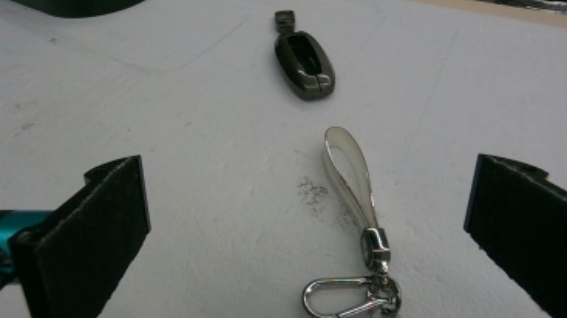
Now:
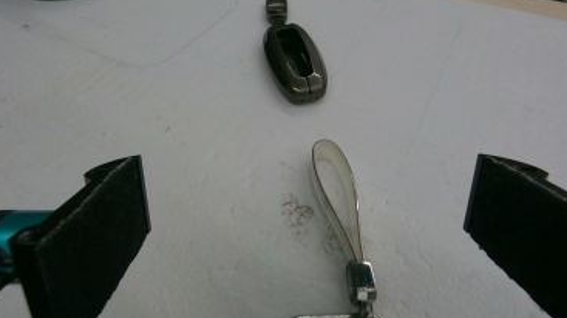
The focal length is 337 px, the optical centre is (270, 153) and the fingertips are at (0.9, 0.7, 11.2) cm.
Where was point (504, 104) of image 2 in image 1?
[501, 97]
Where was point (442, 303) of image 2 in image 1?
[452, 266]
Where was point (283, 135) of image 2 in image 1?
[296, 126]
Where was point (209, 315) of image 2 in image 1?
[234, 281]
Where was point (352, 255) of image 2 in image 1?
[366, 224]
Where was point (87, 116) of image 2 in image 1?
[113, 114]
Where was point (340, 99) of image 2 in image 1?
[348, 95]
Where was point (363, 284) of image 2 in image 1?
[378, 247]
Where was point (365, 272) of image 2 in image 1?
[379, 235]
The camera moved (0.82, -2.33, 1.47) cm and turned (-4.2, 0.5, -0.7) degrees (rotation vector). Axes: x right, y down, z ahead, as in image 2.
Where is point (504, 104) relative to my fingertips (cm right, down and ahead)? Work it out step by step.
Match in image 1: (501, 97)
Lens distortion: small
With the camera's turn undone = (501, 97) rotated by (4.2, -0.5, 0.7) degrees = (501, 75)
Parallax in y = 75 - 104 = -29 px
Pixels from centre = 75 - 153 = -78 px
Depth = (focal length · move down - pixels from centre · move ahead) / parallax = (337 · (-2.33) - (-78) · 1.47) / (-29) = (-785.21 - (-114.66)) / (-29) = -670.55 / (-29) = 23.1 cm
Right of the camera ≈ 16.2 cm
Down from the camera ≈ -3.4 cm
Offset = (right, down, depth) - fingertips = (16.2, -3.4, 23.1) - (0.9, 0.7, 11.2) = (15.3, -4.1, 11.9) cm
Between the fingers? no
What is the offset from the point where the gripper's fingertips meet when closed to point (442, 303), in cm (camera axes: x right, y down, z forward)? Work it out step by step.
Match in image 1: (452, 266)
Lens distortion: small
With the camera's turn undone = (452, 266) rotated by (4.2, -0.5, 0.7) degrees = (443, 241)
Parallax in y = 241 - 303 = -62 px
Pixels from centre = 241 - 153 = 88 px
Depth = (focal length · move down - pixels from centre · move ahead) / parallax = (337 · (-2.33) - 88 · 1.47) / (-62) = (-785.21 - 129.36) / (-62) = -914.57 / (-62) = 14.8 cm
Right of the camera = (x - centre x) · depth / focal length = (442 - 270) · 14.8 / 337 = 7.6 cm
Down from the camera = (y - centre y) · depth / focal length = (303 - 153) · 14.8 / 337 = 6.6 cm
Offset = (right, down, depth) - fingertips = (7.6, 6.6, 14.8) - (0.9, 0.7, 11.2) = (6.7, 5.9, 3.6) cm
Between the fingers? no
